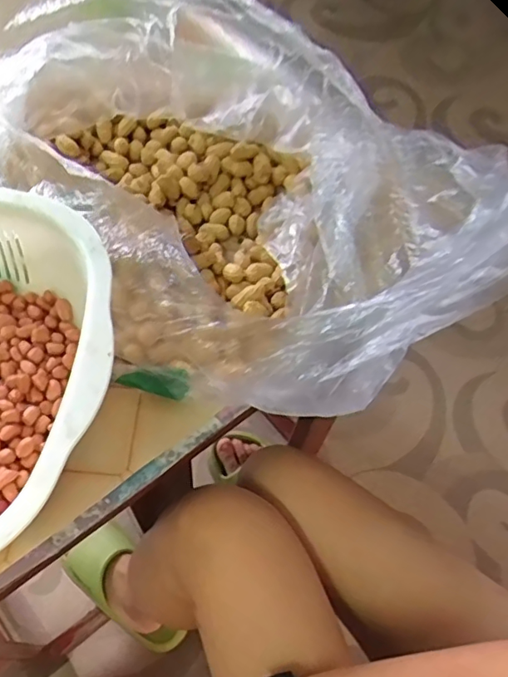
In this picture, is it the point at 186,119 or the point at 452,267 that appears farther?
the point at 186,119

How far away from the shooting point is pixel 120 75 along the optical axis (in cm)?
48.9

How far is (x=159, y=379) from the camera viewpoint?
0.383 meters

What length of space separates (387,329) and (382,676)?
0.713 ft

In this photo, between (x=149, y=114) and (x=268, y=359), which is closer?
(x=268, y=359)

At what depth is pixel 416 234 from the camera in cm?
37.2

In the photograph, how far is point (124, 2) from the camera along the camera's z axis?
1.546 feet

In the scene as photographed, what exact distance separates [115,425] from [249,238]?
200mm

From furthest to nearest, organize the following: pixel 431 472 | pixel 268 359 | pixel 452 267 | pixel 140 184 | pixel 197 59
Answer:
pixel 431 472 > pixel 197 59 > pixel 140 184 > pixel 268 359 > pixel 452 267

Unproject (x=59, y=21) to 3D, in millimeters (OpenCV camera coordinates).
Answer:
(-165, -254, 483)

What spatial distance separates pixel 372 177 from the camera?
1.420 feet

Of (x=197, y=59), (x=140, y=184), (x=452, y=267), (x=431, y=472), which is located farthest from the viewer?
(x=431, y=472)

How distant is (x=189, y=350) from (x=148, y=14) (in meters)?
0.308

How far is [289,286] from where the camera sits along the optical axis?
16.65 inches

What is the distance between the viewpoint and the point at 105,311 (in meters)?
0.316

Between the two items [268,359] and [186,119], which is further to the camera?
[186,119]

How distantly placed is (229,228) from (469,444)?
31.50 inches

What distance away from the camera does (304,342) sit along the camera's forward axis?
1.074ft

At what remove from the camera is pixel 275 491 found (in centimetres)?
45.6

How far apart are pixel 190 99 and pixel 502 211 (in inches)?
12.90

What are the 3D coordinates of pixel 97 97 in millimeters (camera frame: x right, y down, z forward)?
(-141, -204, 503)

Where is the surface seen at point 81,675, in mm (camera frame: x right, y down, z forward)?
(-287, 562, 780)

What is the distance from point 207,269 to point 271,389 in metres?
0.141
